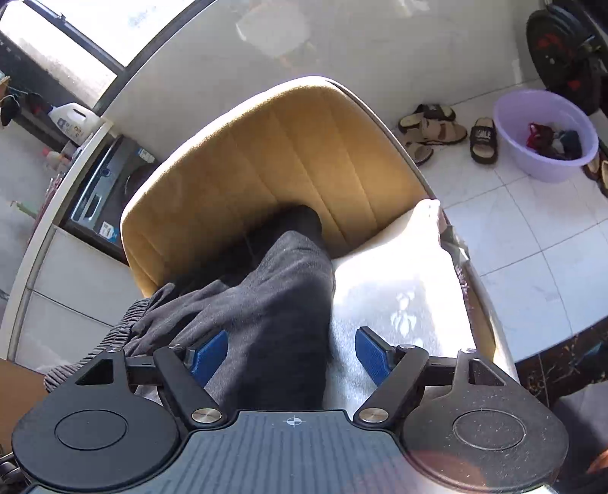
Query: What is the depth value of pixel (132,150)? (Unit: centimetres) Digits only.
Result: 125.4
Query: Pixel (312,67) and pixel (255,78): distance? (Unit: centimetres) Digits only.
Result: 22.6
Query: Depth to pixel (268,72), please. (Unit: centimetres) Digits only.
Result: 91.7
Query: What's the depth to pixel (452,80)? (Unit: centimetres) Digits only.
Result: 86.4
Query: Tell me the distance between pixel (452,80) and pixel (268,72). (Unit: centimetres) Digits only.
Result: 76.1
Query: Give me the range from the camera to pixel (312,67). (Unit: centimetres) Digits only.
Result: 88.8
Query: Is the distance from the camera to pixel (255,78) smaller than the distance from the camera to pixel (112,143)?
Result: yes
